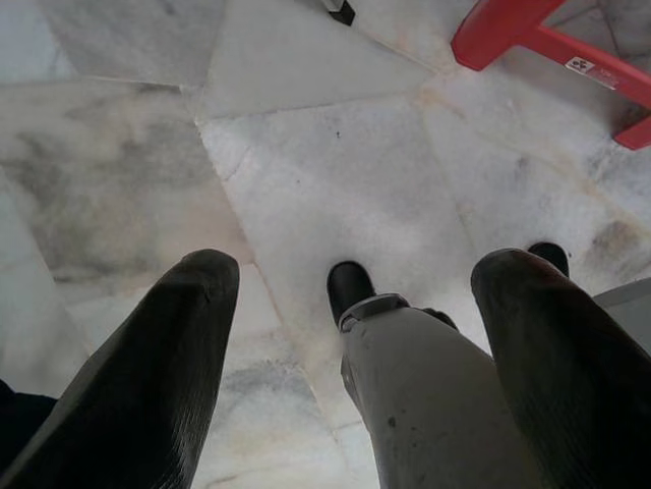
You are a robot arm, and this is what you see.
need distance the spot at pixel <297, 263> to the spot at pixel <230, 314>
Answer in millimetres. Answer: 542
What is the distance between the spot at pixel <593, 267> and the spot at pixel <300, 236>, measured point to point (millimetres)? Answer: 455
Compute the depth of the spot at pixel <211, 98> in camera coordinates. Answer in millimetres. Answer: 625
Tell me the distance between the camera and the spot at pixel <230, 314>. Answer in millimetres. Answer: 98
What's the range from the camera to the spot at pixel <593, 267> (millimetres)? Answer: 638
